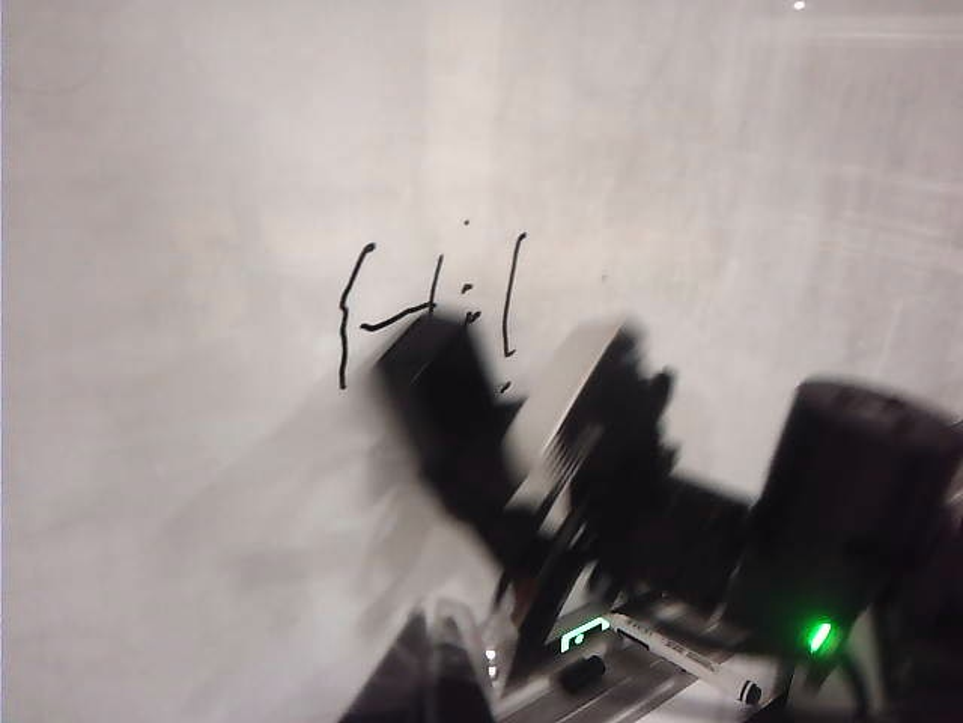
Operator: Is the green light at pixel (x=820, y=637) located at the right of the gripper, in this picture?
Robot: Yes
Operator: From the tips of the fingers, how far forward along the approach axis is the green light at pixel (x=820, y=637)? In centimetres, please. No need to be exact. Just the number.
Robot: 12
